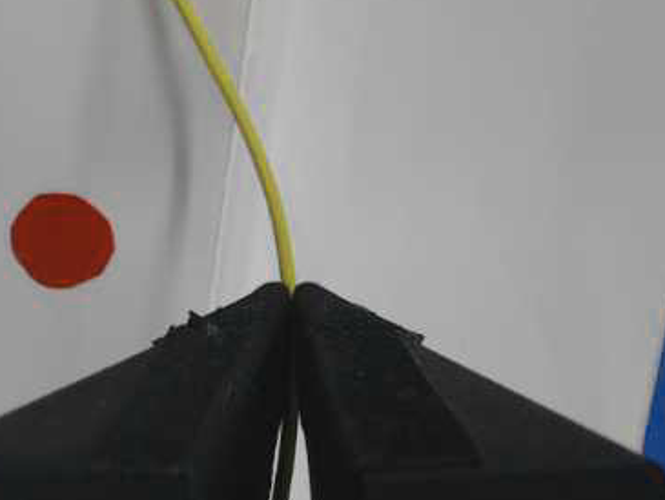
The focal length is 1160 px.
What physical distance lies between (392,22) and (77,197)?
6.7cm

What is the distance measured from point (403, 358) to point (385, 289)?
0.344 feet

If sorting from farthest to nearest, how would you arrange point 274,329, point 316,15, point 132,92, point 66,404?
point 316,15 → point 132,92 → point 274,329 → point 66,404

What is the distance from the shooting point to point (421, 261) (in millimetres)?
222

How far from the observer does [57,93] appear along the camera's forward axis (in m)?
0.185

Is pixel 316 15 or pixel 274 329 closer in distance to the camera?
pixel 274 329

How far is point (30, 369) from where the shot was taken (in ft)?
0.634

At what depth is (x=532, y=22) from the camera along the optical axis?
0.217 metres

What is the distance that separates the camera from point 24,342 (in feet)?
0.632

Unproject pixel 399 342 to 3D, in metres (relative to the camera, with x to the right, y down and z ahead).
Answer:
(0.007, 0.010, 0.125)

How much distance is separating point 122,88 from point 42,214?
0.97 inches

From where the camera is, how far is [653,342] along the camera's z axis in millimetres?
228

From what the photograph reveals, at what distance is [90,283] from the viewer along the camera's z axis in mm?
192

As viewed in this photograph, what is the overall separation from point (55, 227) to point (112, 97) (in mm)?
23

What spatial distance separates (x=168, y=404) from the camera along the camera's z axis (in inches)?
3.70

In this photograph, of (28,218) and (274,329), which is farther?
(28,218)

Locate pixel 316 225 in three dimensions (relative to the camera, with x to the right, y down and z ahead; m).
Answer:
(-0.003, -0.005, 0.219)
